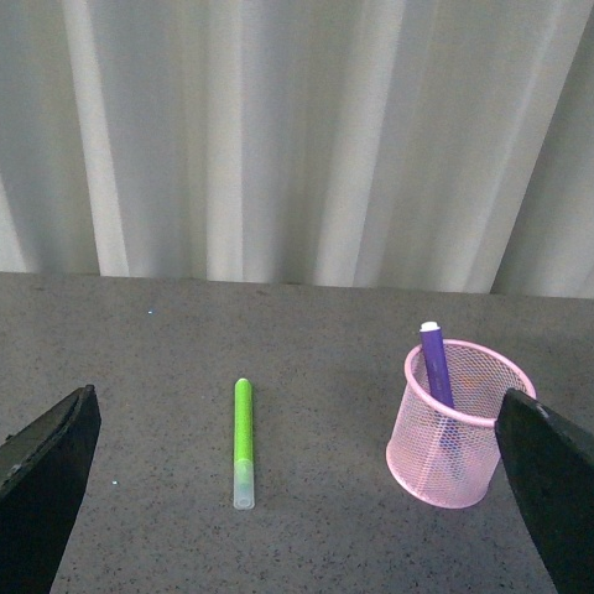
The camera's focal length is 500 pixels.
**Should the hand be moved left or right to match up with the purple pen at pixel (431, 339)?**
right

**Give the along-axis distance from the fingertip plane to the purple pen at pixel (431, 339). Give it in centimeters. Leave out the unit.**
23.3

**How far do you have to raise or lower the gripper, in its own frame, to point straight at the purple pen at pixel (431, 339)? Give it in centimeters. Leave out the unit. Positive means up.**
-14.1

